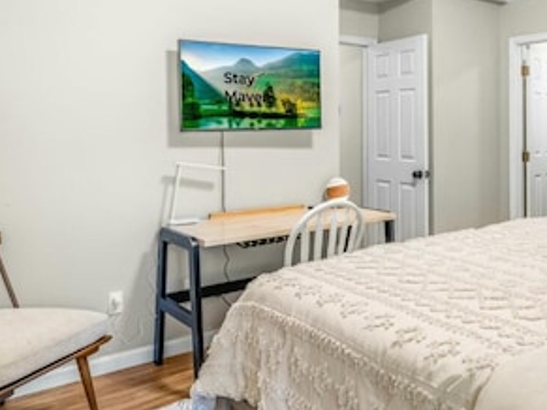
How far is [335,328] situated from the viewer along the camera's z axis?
1.42 metres

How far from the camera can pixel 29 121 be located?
3.05 metres

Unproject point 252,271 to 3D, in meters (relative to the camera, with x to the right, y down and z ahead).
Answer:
(-0.10, 0.41, 3.79)

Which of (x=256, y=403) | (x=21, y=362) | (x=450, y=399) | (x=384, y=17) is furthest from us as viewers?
(x=384, y=17)

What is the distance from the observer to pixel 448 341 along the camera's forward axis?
1189mm

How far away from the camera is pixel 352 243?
9.14 ft

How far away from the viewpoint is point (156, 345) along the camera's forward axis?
133 inches

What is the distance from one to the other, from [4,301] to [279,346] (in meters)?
1.92

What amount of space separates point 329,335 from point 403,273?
0.42 m

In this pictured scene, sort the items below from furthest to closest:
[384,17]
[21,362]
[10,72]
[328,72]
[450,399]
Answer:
[384,17]
[328,72]
[10,72]
[21,362]
[450,399]

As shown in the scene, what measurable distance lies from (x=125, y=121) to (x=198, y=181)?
517 millimetres

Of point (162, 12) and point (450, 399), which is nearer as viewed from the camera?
point (450, 399)

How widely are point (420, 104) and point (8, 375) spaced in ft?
10.5

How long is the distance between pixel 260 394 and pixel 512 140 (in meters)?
3.70

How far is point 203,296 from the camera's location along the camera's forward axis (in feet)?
10.5

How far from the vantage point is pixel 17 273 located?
311cm

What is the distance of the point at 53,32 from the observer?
3060 mm

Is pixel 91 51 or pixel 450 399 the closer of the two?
pixel 450 399

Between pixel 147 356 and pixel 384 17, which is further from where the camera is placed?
pixel 384 17

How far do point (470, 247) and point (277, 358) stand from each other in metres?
0.88

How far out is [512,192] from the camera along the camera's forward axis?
182 inches

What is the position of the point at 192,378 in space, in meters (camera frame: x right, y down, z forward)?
(-0.37, 0.86, 3.15)

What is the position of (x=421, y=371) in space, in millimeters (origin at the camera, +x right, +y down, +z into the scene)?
(302, 333, 1150)
